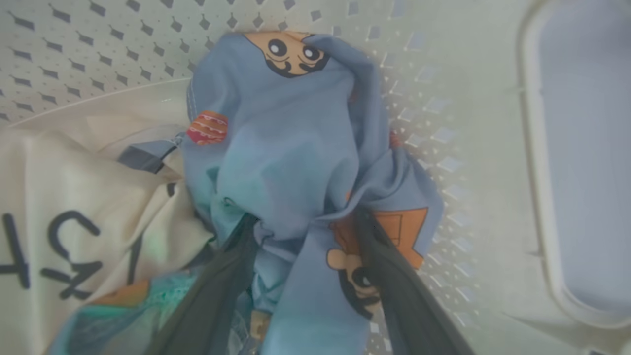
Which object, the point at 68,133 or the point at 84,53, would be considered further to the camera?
the point at 68,133

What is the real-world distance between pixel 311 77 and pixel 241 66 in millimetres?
32

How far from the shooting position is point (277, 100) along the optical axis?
0.106 m

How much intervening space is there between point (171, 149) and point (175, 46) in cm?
5.4

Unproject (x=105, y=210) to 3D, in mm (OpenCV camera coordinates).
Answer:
(-94, 9, 103)

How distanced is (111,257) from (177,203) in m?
0.034

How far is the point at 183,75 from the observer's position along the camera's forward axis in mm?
140

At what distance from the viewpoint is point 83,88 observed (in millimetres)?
120

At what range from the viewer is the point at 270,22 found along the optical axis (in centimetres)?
11.2

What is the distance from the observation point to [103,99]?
0.132 m

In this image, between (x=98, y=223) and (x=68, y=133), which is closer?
(x=98, y=223)

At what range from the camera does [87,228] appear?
0.330 feet

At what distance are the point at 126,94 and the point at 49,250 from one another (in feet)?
0.298

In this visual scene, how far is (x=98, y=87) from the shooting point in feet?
0.405

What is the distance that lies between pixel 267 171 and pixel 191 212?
0.048 meters

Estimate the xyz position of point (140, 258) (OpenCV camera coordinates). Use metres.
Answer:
(-0.073, 0.028, 0.097)

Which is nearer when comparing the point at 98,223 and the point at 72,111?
the point at 98,223

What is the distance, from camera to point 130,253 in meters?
0.097

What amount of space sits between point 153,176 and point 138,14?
71 millimetres

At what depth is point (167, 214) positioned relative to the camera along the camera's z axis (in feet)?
0.335

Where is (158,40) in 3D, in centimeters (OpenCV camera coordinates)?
(-7.6, -7.2, 11.2)
